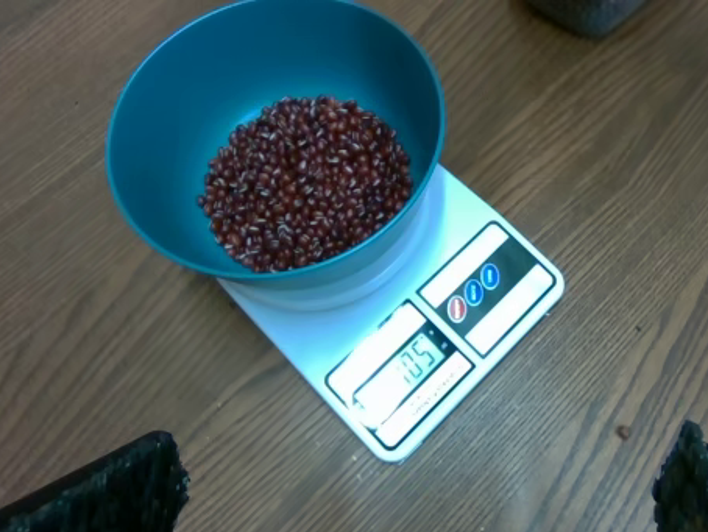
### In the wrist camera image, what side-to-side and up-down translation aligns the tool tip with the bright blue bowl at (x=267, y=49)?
9.6 cm to the left; 6.5 cm up

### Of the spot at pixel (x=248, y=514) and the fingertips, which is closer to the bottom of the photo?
the spot at pixel (x=248, y=514)

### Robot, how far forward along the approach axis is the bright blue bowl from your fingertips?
approximately 25.5 cm

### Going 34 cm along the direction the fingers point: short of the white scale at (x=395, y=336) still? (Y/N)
N

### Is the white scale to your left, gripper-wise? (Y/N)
Y

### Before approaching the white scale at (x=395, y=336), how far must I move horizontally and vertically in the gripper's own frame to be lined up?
2.0 cm to the left; 8.4 cm down

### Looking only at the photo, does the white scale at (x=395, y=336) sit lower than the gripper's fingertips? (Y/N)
N

